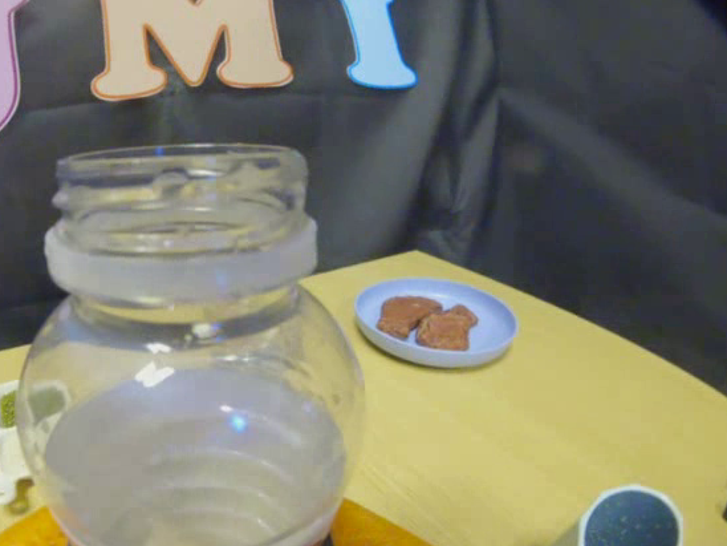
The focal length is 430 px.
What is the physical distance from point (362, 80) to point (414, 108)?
4.60 inches

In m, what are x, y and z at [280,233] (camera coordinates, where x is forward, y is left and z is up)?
(0.069, 0.013, 0.007)

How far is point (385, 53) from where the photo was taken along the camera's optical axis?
70.7 centimetres

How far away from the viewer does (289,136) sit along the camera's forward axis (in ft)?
2.187

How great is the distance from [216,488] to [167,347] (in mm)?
28

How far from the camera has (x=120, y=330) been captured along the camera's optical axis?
59 mm

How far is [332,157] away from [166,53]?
0.331 m

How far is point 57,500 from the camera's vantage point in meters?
0.053

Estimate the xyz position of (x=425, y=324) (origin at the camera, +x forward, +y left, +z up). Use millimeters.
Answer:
(474, -70, -62)

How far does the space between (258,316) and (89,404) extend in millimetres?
32

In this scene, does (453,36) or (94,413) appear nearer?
(94,413)

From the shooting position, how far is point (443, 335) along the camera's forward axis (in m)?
0.456

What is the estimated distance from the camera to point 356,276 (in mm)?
652

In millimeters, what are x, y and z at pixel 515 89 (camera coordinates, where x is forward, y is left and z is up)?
(802, -357, 433)

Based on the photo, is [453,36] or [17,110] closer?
[17,110]

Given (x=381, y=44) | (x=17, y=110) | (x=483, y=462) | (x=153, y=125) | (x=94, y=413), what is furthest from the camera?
(x=381, y=44)

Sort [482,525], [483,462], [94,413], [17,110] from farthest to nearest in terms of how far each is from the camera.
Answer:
[17,110], [483,462], [482,525], [94,413]

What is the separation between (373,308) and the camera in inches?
20.29

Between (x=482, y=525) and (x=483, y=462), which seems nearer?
(x=482, y=525)

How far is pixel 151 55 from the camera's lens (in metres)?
0.492

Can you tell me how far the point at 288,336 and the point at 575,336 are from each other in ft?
1.872

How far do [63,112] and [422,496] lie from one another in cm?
63.2

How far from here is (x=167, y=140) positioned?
54.5cm
